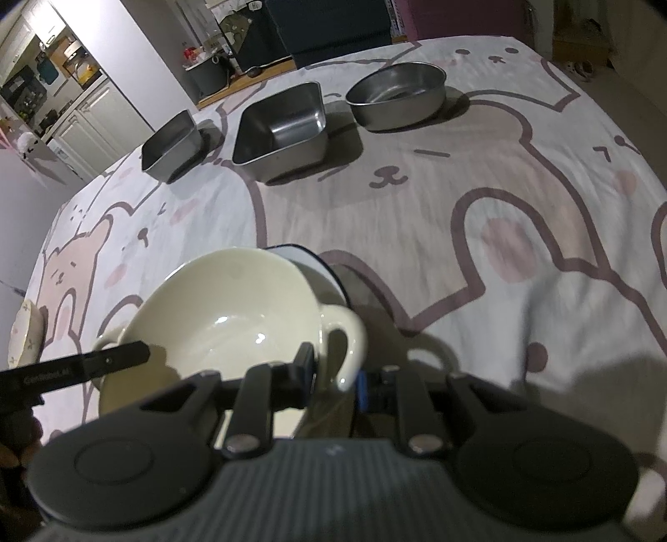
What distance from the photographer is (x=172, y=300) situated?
0.210 metres

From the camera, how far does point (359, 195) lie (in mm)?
278

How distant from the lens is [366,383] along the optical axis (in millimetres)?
97

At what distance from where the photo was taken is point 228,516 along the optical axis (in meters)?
0.036

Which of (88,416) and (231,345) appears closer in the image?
(231,345)

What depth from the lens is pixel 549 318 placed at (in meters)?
0.178

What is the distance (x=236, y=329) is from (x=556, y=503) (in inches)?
8.15

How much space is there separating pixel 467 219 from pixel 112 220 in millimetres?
539

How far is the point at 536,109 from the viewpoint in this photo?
0.263m

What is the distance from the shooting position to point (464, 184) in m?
0.248

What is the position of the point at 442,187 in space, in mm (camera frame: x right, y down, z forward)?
(96, -85, 254)

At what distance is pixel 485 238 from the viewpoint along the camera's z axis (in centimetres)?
22.0

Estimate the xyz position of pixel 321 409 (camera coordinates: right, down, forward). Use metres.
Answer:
(-0.005, 0.051, 0.118)

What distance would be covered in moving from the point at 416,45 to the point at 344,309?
0.501 m

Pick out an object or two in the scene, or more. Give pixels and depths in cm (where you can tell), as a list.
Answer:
- cream bowl (225, 316): 21.4 cm
- patterned dish (25, 333)

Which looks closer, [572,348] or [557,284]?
[572,348]

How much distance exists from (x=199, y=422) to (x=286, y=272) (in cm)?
11.9

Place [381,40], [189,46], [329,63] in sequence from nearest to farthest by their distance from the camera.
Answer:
[329,63], [381,40], [189,46]
